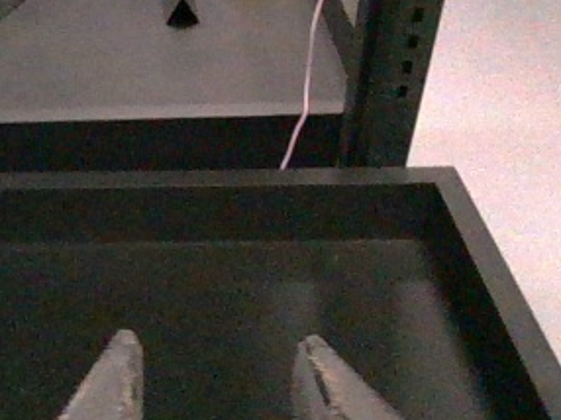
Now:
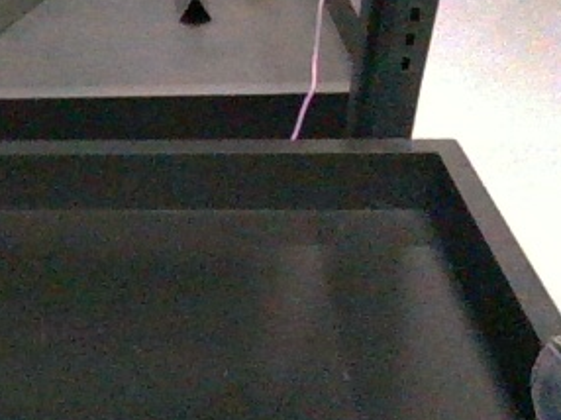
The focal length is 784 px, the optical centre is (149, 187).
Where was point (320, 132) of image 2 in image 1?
[314, 154]
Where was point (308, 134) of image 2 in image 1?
[302, 157]
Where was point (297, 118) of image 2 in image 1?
[289, 140]
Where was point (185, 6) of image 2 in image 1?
[172, 8]
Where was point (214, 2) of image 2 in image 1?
[202, 2]
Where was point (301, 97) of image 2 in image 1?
[293, 118]
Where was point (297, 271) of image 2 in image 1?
[289, 313]
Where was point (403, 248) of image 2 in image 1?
[399, 282]
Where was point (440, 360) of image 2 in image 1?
[438, 414]
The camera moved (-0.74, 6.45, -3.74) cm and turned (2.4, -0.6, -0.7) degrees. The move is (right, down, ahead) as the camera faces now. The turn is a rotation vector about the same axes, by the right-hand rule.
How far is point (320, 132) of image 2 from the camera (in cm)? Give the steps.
In image 1: (314, 154)
Lens distortion: small
With the camera's turn undone = (314, 154) rotated by (-2.4, 0.6, 0.7) degrees = (323, 189)
Shift in y = 189 − 132 = 57 px
Pixels from centre = 189 − 187 = 2 px
Depth = (focal length × move down − pixels from centre × move ahead) / shift = (784 × 6.45 − 2 × (-3.74)) / 57 = (5056.8 − (-7.48)) / 57 = 5064.28 / 57 = 88.8 cm
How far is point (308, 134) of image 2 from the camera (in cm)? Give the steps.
In image 1: (302, 157)
Lens distortion: small
With the camera's turn undone = (302, 157) rotated by (-2.4, 0.6, 0.7) degrees = (311, 192)
Shift in y = 192 − 134 = 58 px
Pixels from centre = 192 − 187 = 5 px
Depth = (focal length × move down − pixels from centre × move ahead) / shift = (784 × 6.45 − 5 × (-3.74)) / 58 = (5056.8 − (-18.7)) / 58 = 5075.5 / 58 = 87.5 cm
